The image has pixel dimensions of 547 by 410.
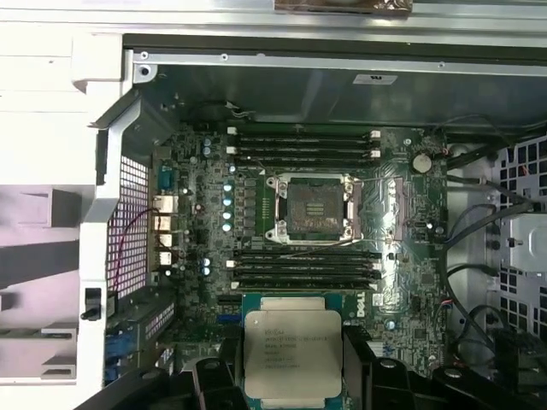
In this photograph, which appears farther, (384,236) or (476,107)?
(384,236)

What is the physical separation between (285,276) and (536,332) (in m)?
0.244

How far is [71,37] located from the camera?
14.97 inches

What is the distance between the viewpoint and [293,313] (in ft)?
0.475

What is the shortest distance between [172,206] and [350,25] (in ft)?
0.953

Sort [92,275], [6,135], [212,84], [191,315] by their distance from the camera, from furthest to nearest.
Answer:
[6,135] → [191,315] → [212,84] → [92,275]

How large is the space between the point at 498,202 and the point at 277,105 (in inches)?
10.57

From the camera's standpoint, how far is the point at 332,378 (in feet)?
0.468

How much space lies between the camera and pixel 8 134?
1.227ft

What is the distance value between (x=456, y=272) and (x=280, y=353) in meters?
0.306

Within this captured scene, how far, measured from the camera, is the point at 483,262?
0.374 m

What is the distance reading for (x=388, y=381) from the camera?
0.327 ft

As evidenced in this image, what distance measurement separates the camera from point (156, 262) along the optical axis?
336mm

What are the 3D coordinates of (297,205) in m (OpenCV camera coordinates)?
(0.025, -0.004, 0.356)

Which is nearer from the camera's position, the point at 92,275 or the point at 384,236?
the point at 92,275

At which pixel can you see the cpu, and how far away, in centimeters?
(293,354), 14.3 centimeters

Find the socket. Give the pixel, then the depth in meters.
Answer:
(312, 205), 0.357 meters

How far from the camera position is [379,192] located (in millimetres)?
362

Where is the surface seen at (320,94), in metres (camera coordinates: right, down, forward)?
(0.039, -0.094, 0.277)
